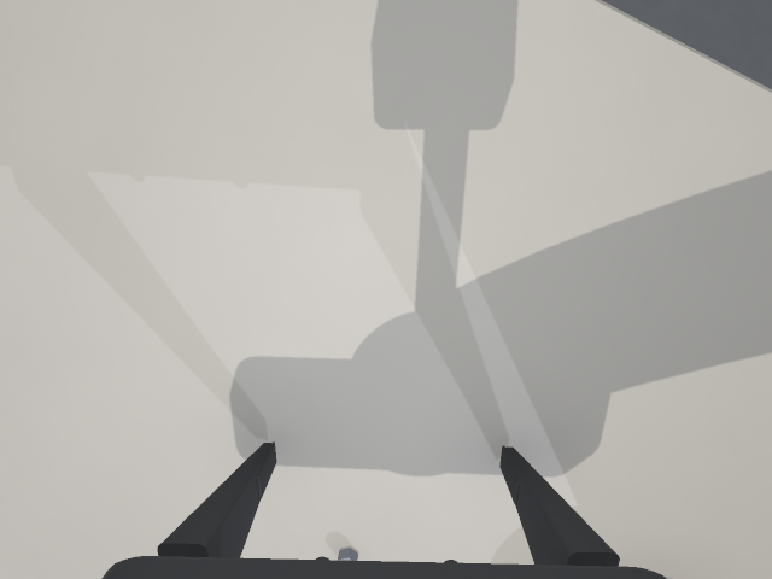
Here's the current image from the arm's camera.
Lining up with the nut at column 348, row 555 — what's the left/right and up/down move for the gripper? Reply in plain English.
0.8 inches left and 2.3 inches down in the end effector's frame.
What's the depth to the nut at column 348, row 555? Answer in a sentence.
The depth is 6.6 inches.
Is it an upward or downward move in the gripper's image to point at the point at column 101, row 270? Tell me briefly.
Up, in the image.
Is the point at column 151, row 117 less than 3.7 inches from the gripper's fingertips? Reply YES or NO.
NO
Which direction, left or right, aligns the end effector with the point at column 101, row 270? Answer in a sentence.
That's left.
